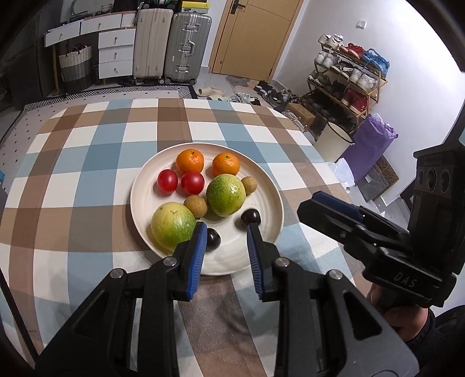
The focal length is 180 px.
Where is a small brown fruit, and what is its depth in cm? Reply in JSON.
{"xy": [196, 204], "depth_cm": 20.4}
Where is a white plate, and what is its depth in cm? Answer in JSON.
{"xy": [230, 258], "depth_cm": 19.5}
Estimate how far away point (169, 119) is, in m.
0.349
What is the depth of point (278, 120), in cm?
48.0
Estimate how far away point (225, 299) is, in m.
0.166
